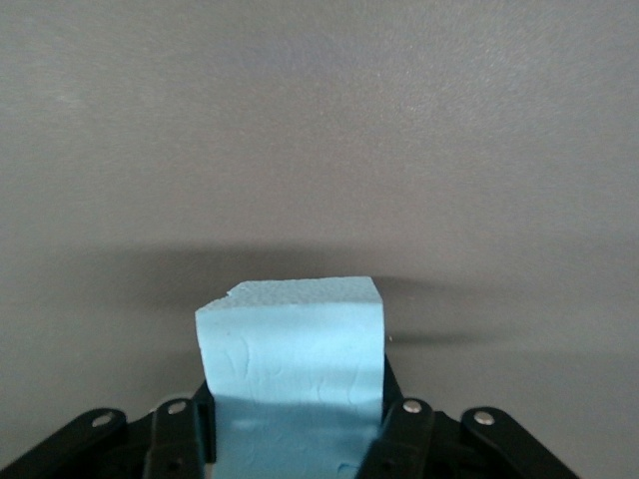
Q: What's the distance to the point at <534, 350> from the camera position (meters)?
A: 0.180m
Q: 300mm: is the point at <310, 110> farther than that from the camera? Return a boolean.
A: false
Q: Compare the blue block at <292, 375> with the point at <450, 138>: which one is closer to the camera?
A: the blue block at <292, 375>
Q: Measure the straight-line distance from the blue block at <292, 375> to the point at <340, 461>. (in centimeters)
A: 3.5cm
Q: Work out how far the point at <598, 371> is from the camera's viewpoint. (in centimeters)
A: 18.0cm
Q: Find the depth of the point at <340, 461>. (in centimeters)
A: 13.4cm
